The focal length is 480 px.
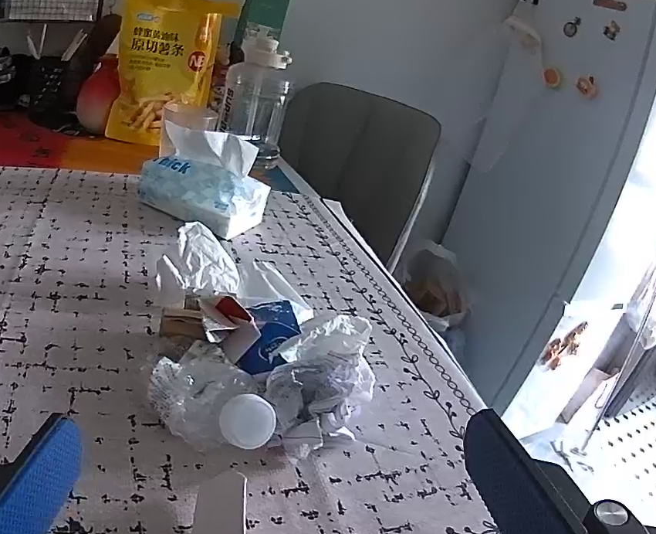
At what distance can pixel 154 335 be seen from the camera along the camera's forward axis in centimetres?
36.1

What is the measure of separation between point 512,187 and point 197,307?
3.897ft

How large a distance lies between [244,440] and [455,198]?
1390mm

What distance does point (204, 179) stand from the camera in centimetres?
54.5

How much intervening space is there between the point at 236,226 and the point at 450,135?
3.439ft

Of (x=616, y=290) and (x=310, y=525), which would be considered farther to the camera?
(x=616, y=290)

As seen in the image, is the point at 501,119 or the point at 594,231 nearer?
the point at 594,231

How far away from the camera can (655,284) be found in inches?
56.58

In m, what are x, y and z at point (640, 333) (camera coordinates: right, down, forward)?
(1.202, 0.236, 1.518)

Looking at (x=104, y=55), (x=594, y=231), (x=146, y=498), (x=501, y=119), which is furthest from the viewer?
(x=501, y=119)

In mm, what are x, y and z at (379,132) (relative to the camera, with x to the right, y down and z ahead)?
(124, -313, 1081)

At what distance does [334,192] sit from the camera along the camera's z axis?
1.140m

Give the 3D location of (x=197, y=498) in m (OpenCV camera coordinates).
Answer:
(-0.071, 0.132, 0.241)

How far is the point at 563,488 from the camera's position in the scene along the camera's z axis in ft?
0.257

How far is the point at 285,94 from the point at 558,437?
5.152ft

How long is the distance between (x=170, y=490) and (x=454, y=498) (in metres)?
0.195

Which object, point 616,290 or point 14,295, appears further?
point 616,290

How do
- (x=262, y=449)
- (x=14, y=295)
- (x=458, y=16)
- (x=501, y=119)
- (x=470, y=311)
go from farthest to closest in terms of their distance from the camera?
(x=470, y=311)
(x=501, y=119)
(x=458, y=16)
(x=14, y=295)
(x=262, y=449)

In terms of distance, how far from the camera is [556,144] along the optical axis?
46.38 inches

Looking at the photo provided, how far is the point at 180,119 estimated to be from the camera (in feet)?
2.150

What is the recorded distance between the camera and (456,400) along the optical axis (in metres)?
0.407

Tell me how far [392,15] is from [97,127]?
82.8cm

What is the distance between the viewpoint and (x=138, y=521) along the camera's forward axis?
0.219 m
